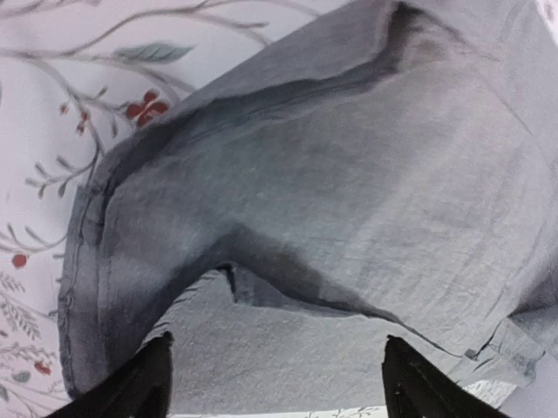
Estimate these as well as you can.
I'm trying to figure out if the point at column 306, row 24 or the point at column 385, row 215 is closer to the camera. Which?

point at column 306, row 24

Checking: how far is the point at column 191, row 304 from my camera right now? (Unit: m) Just the number.

0.130

Please give distance of the point at column 304, row 37 from the point at column 191, row 304. (Unit: m) Just the number.

0.124

